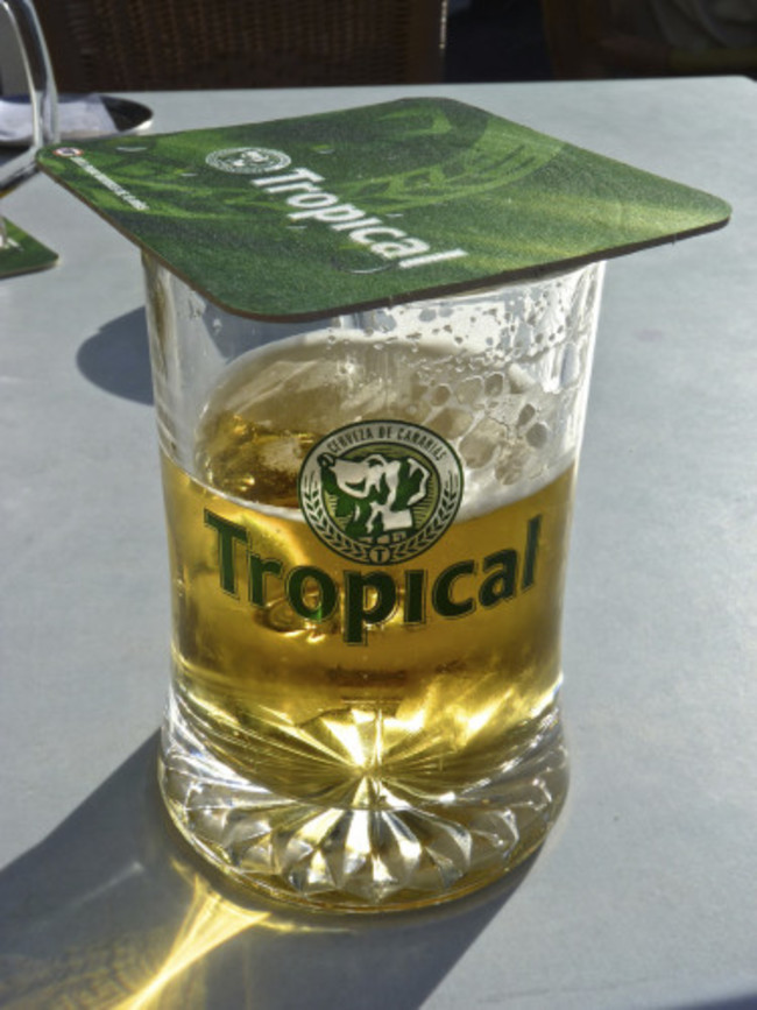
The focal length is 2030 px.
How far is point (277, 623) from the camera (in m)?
0.371
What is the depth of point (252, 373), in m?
0.385
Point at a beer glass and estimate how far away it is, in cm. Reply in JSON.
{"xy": [367, 585], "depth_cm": 36.2}
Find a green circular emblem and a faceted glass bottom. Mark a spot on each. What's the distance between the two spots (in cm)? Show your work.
Green circular emblem: at (380, 491), depth: about 35.2 cm
Faceted glass bottom: at (365, 835), depth: about 39.1 cm
Difference in the image plane: about 6.6 cm
Depth difference = 39.1 - 35.2 = 3.9 cm
Total distance = sqrt(difference in the image plane^2 + depth difference^2) = sqrt(6.6^2 + 3.9^2) = 7.7 cm
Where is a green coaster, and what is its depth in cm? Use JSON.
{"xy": [370, 205], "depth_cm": 36.6}
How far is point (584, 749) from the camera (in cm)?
43.2
